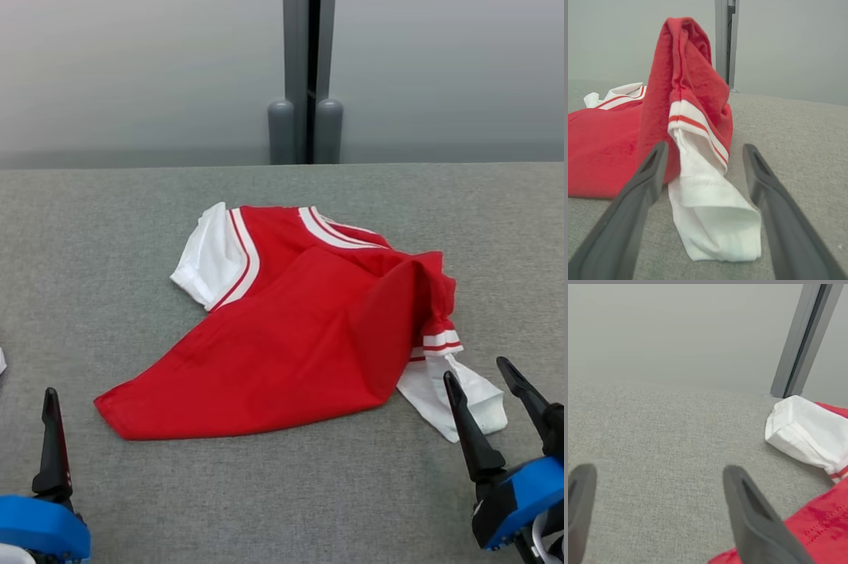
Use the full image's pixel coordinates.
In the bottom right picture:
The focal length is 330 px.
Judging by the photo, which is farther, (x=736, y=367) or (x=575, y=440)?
(x=736, y=367)

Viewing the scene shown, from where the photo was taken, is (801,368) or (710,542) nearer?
(710,542)

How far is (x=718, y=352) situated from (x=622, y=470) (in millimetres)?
472

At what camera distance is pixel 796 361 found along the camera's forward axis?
2.320 ft

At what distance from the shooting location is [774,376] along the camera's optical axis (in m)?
0.70

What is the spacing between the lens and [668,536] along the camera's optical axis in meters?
0.20

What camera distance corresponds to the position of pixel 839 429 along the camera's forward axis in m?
0.29

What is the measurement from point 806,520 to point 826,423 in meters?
0.12

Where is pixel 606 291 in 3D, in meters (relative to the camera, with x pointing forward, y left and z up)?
(0.607, 0.183, 0.241)

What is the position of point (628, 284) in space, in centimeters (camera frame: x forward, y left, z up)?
(60.4, 14.2, 25.0)

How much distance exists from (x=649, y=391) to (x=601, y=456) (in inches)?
5.99

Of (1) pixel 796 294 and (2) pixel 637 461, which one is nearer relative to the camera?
(2) pixel 637 461

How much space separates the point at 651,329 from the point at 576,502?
60.4 cm

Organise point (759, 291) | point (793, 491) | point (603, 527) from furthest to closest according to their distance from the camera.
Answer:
point (759, 291) → point (793, 491) → point (603, 527)

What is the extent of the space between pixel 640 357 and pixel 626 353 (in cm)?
2.9

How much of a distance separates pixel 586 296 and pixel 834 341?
18.60 inches

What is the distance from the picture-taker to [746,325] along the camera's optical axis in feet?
2.13

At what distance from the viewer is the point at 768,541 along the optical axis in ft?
0.25

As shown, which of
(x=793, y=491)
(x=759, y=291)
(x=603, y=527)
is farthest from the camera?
(x=759, y=291)

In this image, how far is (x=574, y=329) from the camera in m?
0.64

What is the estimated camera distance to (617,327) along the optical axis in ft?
2.10

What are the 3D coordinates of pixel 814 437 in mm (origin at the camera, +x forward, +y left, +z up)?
(287, -87, -12)

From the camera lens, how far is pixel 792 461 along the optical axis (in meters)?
0.29
